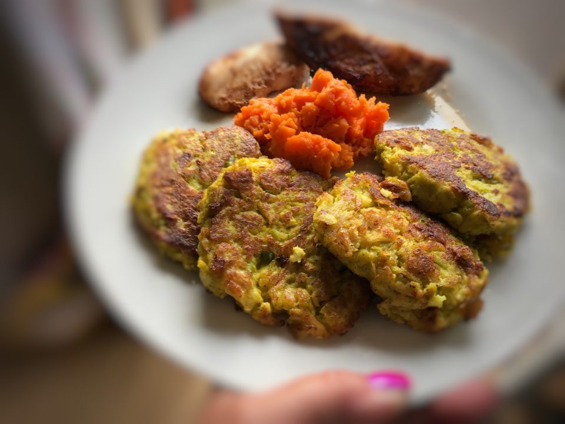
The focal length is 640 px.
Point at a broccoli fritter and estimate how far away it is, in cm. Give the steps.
Pixel: (276, 251)
Edges: (221, 175), (334, 332)
Apparent size = √((334 − 221)² + (332 − 175)²) = 193 px
Real size ≈ 8.4 cm
Depth = focal length × real size / apparent size = 640 × 8.4 / 193 = 27.9 cm
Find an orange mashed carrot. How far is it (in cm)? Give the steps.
Pixel: (315, 124)
Edges: (235, 124), (387, 119)
Apparent size = √((387 − 235)² + (124 − 119)²) = 152 px
Real size ≈ 6.0 cm
Depth = focal length × real size / apparent size = 640 × 6.0 / 152 = 25.3 cm
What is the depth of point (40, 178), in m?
0.276
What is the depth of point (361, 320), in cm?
26.9
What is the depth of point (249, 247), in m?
0.280
